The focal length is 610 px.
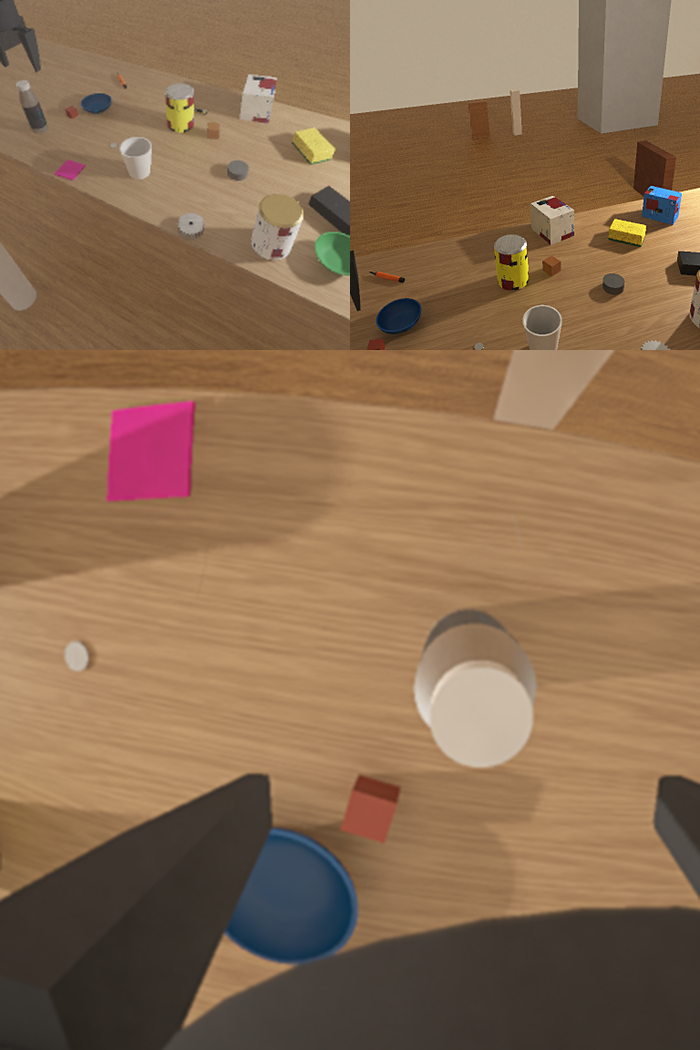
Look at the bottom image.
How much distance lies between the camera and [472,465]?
287mm

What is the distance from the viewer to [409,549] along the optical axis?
302mm

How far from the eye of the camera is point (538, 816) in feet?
1.06

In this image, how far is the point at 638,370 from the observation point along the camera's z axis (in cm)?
76.4

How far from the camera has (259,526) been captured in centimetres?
31.3

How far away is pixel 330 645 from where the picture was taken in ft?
1.05

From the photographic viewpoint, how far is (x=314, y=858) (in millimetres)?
345

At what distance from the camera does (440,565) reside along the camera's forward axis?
302 mm

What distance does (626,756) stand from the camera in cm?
30.7
